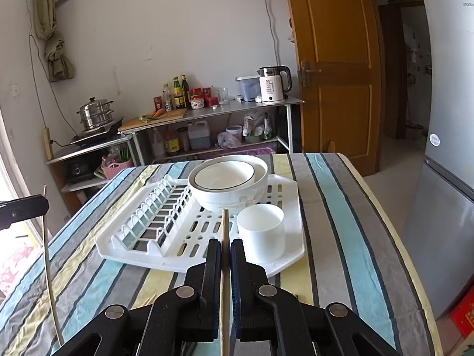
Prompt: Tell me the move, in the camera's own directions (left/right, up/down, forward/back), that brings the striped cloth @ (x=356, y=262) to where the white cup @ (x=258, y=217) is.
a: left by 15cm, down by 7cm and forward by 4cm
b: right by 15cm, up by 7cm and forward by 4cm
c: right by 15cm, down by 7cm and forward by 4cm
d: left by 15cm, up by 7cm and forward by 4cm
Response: d

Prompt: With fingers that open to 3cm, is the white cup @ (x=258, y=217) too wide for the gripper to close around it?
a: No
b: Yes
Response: b

